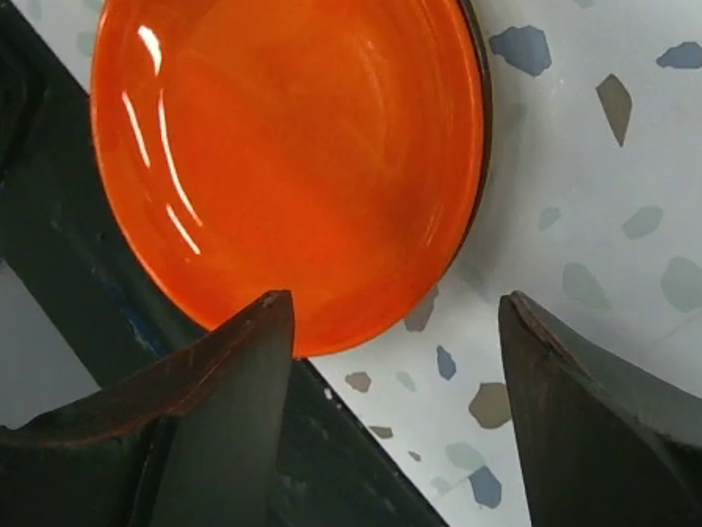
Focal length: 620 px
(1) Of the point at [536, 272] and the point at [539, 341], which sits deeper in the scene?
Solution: The point at [536, 272]
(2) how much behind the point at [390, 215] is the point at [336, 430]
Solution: 5.2 centimeters
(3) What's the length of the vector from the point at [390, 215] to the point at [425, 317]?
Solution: 4.0 centimeters
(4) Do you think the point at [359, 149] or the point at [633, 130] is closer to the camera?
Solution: The point at [633, 130]
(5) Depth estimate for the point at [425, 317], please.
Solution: 20.9 centimeters
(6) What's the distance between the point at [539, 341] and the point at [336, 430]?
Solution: 14.8 centimeters
